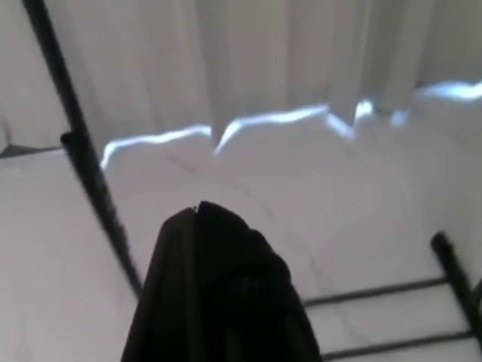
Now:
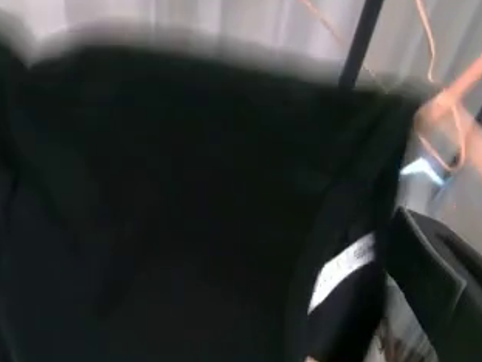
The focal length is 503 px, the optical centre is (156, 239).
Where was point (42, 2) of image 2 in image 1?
out of view
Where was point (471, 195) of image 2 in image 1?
out of view
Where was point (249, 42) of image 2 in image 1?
out of view
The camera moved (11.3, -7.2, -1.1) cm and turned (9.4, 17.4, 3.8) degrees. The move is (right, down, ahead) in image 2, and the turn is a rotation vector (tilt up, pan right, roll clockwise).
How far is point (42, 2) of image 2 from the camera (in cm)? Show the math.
Same point in image 1: out of view, so can't triangulate
Estimated depth ≈ 115.3 cm
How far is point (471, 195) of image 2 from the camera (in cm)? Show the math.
Same point in image 1: out of view, so can't triangulate
Estimated depth ≈ 163.5 cm
